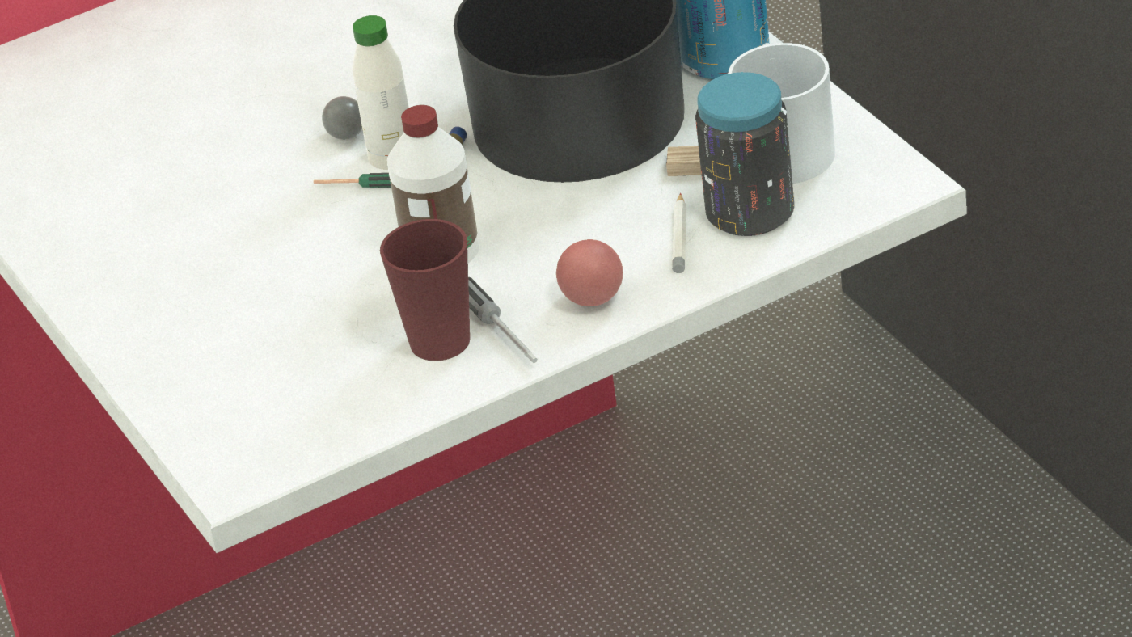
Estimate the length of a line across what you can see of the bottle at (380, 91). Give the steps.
Physical size ≈ 4.2 cm
Edges: (357, 96), (404, 87)
Apparent size = √((404 - 357)² + (96 - 87)²) = 48 px
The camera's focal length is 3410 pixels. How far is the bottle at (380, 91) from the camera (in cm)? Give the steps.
Depth = focal length × physical size / apparent size = 3410 × 4.2 / 48 = 298.4 cm
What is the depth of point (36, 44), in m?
3.313
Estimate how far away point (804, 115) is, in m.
2.953
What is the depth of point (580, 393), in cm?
395.1
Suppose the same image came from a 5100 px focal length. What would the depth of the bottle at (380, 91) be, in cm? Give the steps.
Depth = focal length × physical size / apparent size = 5100 × 4.2 / 48 = 446.2 cm
